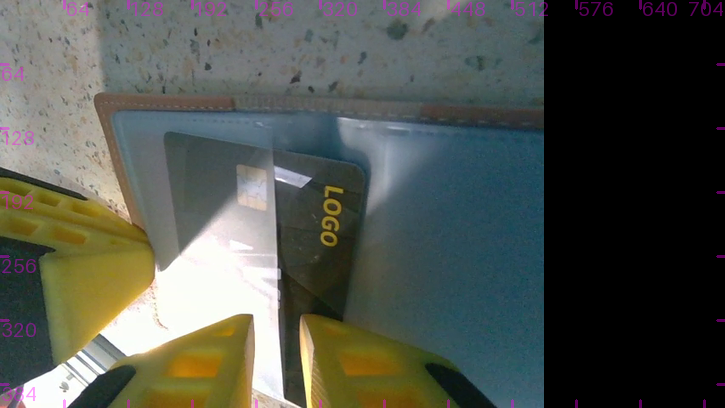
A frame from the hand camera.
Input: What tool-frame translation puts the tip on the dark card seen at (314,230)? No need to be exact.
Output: Seen from the gripper's frame, the fingertips reach the dark card seen at (314,230) by moving 1cm to the right, 3cm up and 1cm forward.
